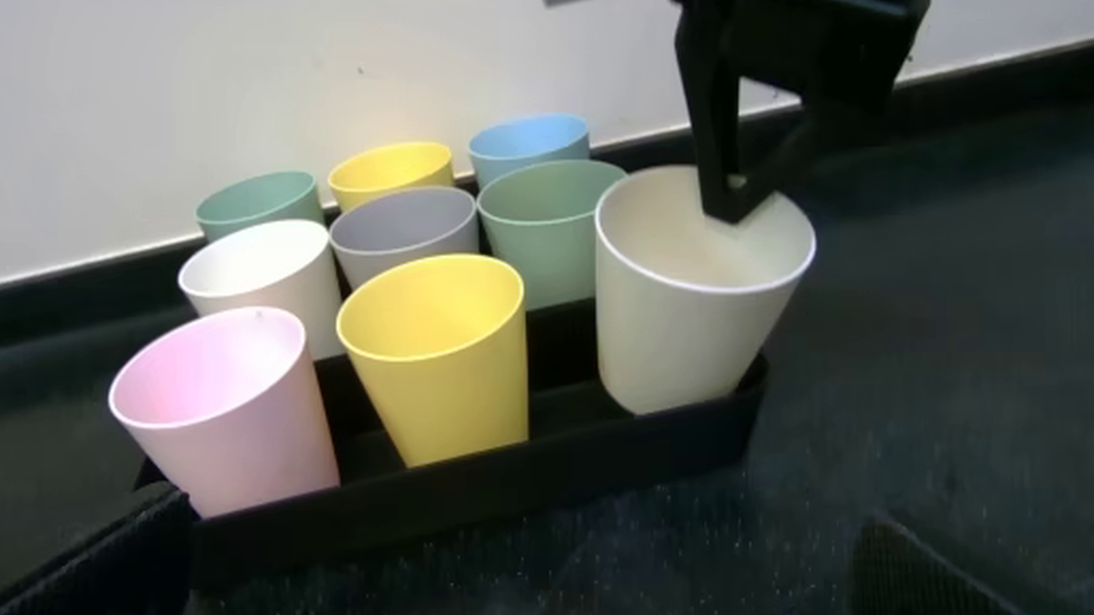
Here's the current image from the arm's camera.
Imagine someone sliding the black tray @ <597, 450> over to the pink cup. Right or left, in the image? Left.
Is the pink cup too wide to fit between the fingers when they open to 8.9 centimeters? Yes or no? No.
